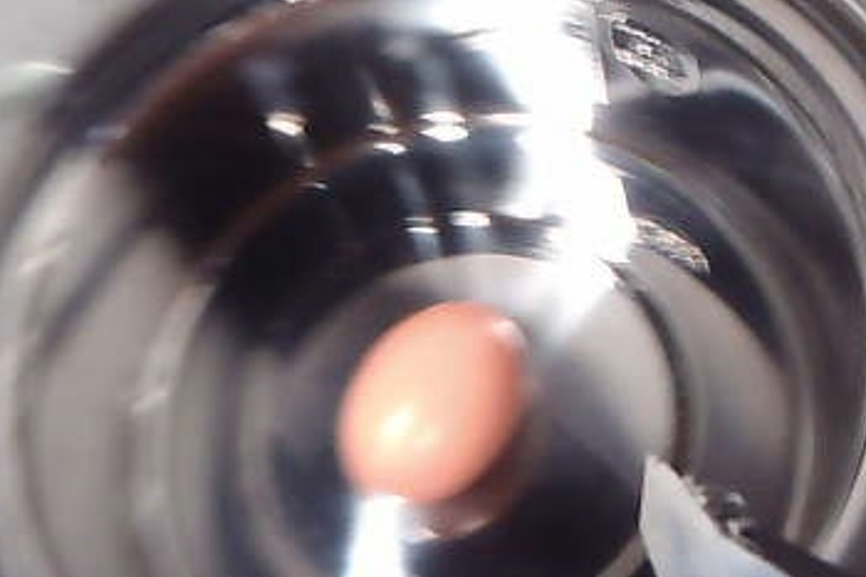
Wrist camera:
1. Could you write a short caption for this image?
A lone brown egg in a gleaming metal bowl or pot.
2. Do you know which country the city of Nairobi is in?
Nairobi is in Kenya.
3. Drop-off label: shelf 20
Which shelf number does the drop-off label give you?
Shelf 20.
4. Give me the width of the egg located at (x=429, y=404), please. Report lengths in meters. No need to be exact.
0.04
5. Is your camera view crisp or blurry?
The view is rather blurry, with bright glare on the shiny metal.
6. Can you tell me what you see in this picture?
I see a brown egg resting at the bottom of a shiny, round metal container, with part of a gripper at the lower right.
